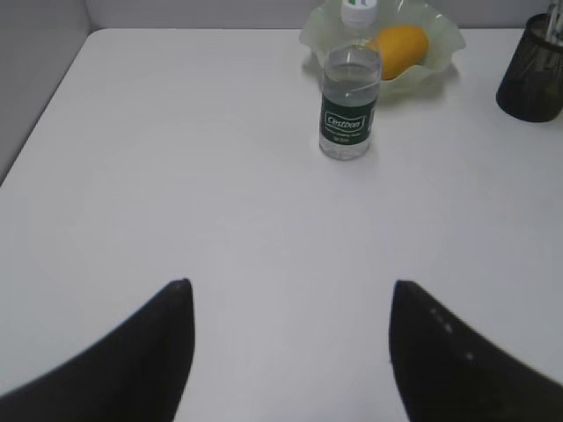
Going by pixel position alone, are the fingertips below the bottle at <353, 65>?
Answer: yes
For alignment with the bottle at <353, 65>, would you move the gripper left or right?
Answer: right
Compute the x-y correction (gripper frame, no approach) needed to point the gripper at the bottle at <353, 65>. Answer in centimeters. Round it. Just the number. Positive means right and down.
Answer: [6, -5]
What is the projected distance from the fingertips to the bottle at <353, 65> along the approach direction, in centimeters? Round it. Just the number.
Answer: 32
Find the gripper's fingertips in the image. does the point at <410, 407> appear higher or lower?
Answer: lower
